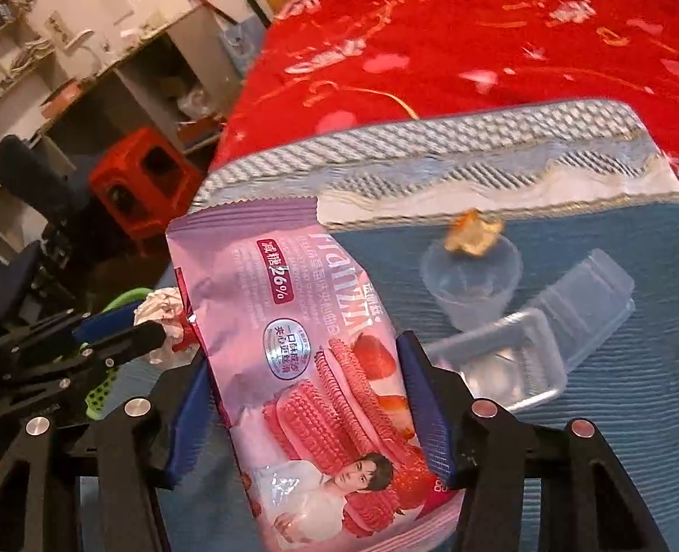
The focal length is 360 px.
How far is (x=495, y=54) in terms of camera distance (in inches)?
17.41

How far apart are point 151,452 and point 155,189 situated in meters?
1.422

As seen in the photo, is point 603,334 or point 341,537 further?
point 603,334

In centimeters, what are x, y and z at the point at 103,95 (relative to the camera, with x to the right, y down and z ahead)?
(-149.2, -113.3, 169.8)

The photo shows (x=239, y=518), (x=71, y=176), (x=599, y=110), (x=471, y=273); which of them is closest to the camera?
(x=239, y=518)

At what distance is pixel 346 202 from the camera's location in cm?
37.7

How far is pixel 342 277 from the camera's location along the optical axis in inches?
4.73

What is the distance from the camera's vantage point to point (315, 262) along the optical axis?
0.119 metres

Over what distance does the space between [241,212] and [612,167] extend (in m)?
0.347

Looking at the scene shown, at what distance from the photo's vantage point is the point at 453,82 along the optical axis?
435mm

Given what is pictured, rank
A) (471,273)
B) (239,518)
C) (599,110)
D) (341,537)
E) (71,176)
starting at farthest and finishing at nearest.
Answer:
(71,176) > (599,110) > (471,273) > (239,518) > (341,537)

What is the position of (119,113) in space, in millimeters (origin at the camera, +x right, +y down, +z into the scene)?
(-1418, -1038, 1830)

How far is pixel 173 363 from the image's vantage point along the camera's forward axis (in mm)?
205

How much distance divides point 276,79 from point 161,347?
0.687 metres

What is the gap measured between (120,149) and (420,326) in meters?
1.455

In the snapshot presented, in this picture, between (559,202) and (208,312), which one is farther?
(559,202)

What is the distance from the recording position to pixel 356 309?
0.384 feet

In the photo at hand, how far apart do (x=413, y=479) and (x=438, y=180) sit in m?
0.310

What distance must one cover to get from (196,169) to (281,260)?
5.664ft

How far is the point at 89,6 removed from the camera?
1.230 metres

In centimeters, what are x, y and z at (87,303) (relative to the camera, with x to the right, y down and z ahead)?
(-124.4, 16.2, 146.5)

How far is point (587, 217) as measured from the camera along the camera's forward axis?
0.253 meters

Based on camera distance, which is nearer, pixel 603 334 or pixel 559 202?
pixel 603 334
